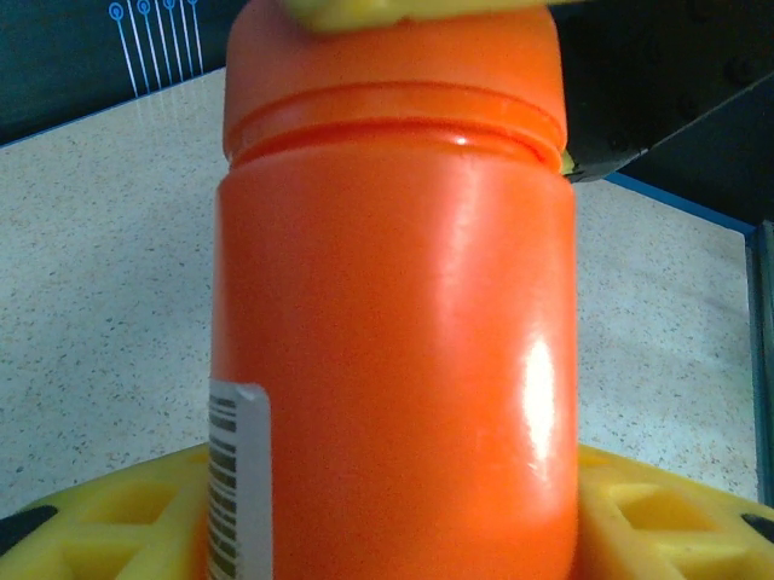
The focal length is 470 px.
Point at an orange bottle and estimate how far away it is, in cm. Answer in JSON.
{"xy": [399, 302], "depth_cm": 5.2}
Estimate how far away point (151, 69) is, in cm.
59.1
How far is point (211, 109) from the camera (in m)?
0.574
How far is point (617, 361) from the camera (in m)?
0.381
